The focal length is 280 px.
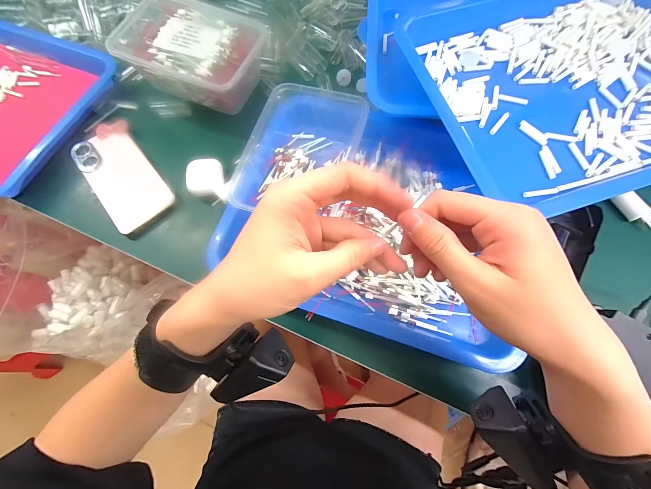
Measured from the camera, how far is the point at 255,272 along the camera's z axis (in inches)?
5.66

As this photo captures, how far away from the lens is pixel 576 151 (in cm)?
27.7

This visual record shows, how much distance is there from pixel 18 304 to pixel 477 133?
100.4 centimetres

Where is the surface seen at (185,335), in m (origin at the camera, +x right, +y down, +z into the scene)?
(-0.080, 0.052, 0.158)

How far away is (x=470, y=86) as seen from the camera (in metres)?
0.30

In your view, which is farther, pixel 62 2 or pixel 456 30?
pixel 62 2

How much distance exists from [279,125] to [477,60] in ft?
0.80

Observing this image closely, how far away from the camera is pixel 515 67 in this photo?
0.31 metres

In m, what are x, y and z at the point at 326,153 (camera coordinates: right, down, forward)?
(0.002, -0.120, 0.365)

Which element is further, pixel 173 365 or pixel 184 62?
pixel 184 62

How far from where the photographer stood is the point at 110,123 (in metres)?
0.39

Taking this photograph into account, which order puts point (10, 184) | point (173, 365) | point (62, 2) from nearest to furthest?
point (173, 365)
point (10, 184)
point (62, 2)

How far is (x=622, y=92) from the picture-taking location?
0.30 metres

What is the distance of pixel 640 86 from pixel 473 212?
1.096ft

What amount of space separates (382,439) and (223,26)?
0.62 metres

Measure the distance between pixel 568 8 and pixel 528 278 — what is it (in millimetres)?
403

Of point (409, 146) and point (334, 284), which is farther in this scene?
point (409, 146)

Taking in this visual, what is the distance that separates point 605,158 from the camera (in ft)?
0.90

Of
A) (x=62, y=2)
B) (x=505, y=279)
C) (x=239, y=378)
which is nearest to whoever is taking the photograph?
(x=505, y=279)

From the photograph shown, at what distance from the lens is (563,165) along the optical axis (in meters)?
0.27

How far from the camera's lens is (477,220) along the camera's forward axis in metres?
0.15

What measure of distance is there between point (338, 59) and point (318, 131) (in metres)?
0.14

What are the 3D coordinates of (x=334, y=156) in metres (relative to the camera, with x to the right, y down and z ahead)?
(0.011, -0.115, 0.363)
